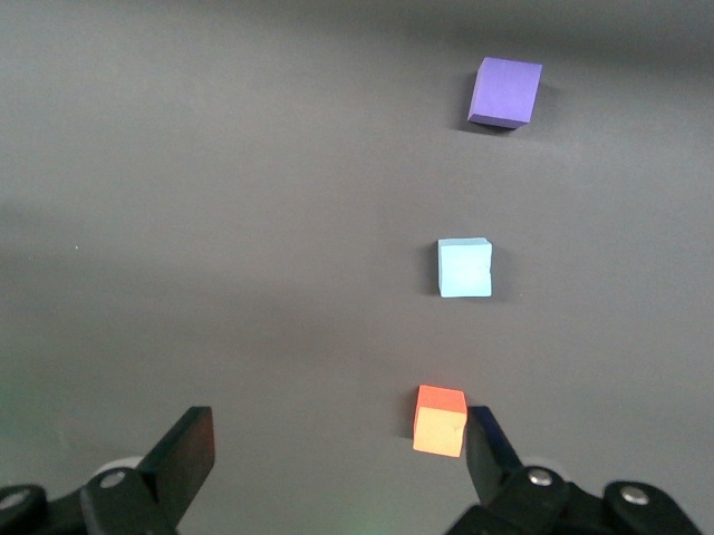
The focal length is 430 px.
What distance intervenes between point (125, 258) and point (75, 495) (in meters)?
0.584

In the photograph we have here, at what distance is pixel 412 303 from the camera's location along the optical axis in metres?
0.580

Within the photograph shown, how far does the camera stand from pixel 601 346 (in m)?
0.557

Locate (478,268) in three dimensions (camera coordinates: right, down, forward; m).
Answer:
(0.136, -0.001, 0.497)

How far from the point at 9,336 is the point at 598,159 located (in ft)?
2.918

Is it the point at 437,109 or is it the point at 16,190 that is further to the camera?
the point at 16,190

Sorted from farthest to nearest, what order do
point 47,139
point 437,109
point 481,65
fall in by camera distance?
point 47,139 → point 437,109 → point 481,65

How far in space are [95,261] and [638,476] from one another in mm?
826

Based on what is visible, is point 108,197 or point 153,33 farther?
point 108,197

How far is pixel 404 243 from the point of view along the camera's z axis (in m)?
0.566

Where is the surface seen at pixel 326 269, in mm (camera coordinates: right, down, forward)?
(-46, 0, 587)

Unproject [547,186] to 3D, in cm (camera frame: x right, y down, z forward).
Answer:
(23.1, -10.2, 53.0)

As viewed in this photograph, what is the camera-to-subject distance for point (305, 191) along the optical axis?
22.45 inches

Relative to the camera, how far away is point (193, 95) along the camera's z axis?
0.566m

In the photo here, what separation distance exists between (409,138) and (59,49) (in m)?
0.488

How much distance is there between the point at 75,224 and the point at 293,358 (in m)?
0.374

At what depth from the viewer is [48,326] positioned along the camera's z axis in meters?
0.663

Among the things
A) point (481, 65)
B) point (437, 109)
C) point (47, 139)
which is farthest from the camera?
point (47, 139)

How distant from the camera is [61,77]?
0.585 meters

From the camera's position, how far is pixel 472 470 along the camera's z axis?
143 millimetres

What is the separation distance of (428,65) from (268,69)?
0.202 m

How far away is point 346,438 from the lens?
0.632 meters

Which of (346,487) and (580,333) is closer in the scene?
(580,333)
